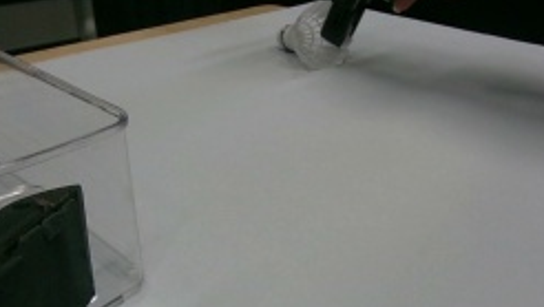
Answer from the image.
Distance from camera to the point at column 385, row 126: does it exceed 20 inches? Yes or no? no
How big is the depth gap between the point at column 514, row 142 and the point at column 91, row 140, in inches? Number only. 7.6
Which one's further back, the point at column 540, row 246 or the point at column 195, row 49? point at column 195, row 49
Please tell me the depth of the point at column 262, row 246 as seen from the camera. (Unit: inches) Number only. 9.1
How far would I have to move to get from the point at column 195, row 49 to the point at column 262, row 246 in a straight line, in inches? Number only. 12.0
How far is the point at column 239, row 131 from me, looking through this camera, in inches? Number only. 13.4
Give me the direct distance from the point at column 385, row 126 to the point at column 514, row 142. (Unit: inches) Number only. 3.7
